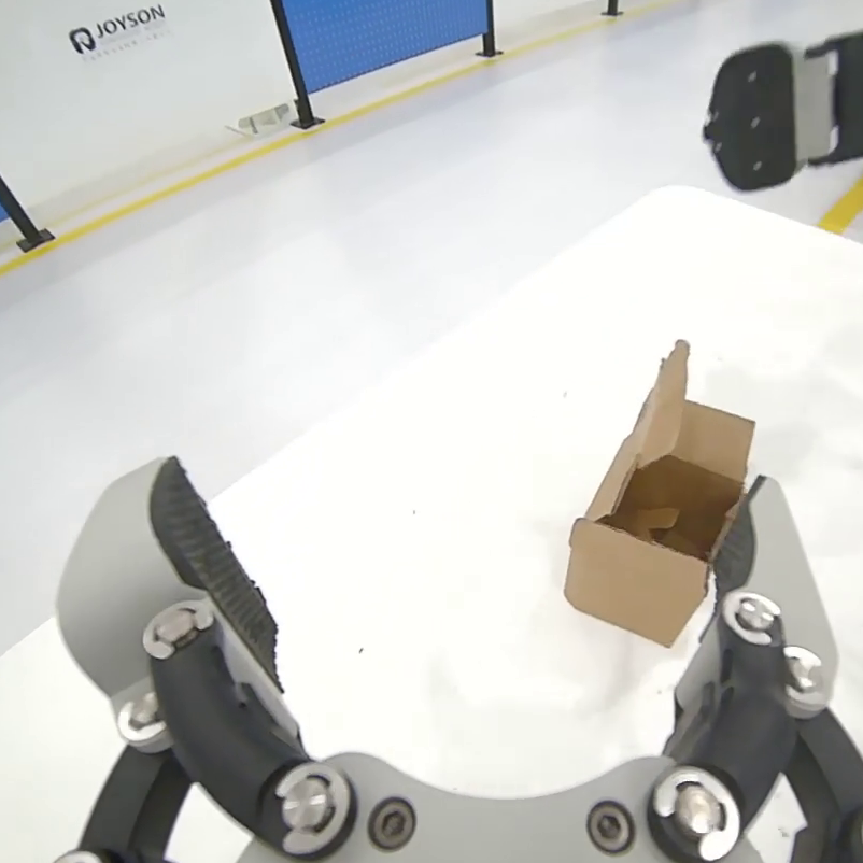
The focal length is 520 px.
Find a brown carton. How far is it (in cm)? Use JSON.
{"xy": [656, 574], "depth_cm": 27.6}
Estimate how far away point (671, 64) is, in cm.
289.5
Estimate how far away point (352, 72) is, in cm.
259.8
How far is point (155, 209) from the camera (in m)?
2.127
